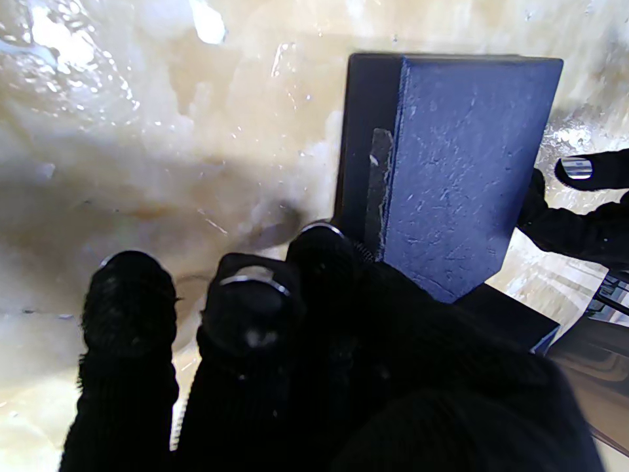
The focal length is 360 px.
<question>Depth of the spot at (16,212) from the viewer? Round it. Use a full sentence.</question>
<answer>The spot at (16,212) sits 9 centimetres from the camera.</answer>
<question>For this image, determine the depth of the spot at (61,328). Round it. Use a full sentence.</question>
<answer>The z-distance from the camera to the spot at (61,328) is 11 centimetres.</answer>
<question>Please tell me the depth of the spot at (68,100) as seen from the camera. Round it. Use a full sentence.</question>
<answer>The photo places the spot at (68,100) at a depth of 9 centimetres.</answer>
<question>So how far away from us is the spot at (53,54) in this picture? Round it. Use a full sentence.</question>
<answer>Relative to the camera, the spot at (53,54) sits at a depth of 8 centimetres.</answer>
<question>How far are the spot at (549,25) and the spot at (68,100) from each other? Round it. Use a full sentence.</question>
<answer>Between the spot at (549,25) and the spot at (68,100), the distance is 25 centimetres.</answer>
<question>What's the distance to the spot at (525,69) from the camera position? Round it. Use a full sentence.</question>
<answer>The scene depth at the spot at (525,69) is 16 centimetres.</answer>
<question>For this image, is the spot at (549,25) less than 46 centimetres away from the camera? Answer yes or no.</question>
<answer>Yes</answer>
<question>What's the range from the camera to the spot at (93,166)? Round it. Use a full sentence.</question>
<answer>Measured from the camera, the spot at (93,166) is 10 centimetres away.</answer>
